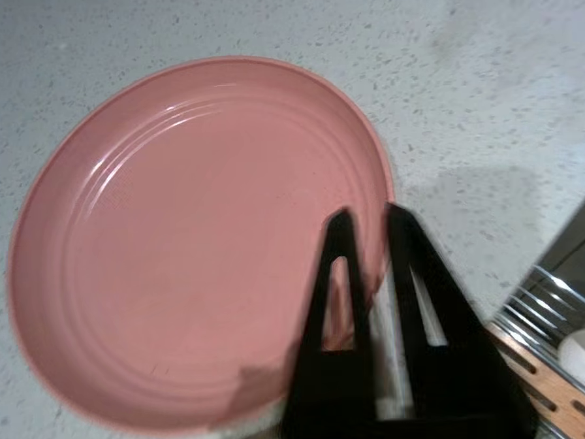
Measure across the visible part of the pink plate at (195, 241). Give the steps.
Real size ≈ 19.1 cm
Edge pixels: (59, 397), (333, 86)
Size in the image = √((333 - 59)² + (397 - 86)²) = 414 px
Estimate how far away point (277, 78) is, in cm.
23.5
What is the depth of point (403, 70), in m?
0.24
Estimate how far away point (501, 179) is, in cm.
20.8
